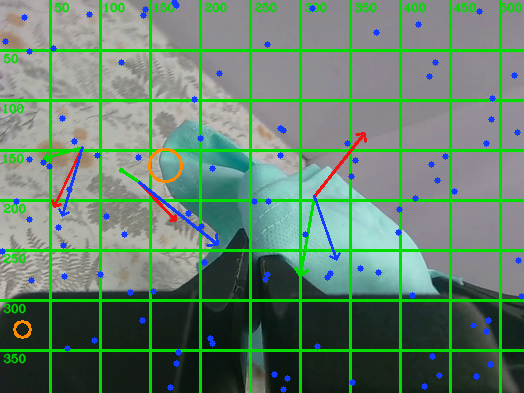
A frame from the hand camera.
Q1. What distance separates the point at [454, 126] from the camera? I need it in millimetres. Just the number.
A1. 872

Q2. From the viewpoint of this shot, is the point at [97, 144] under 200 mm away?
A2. nope

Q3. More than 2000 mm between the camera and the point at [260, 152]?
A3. nope

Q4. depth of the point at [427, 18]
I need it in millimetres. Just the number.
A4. 656

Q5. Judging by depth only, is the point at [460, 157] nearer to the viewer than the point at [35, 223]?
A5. nope

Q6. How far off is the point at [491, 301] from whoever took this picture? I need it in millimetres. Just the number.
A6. 303

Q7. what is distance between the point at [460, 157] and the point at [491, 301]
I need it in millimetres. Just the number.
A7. 653

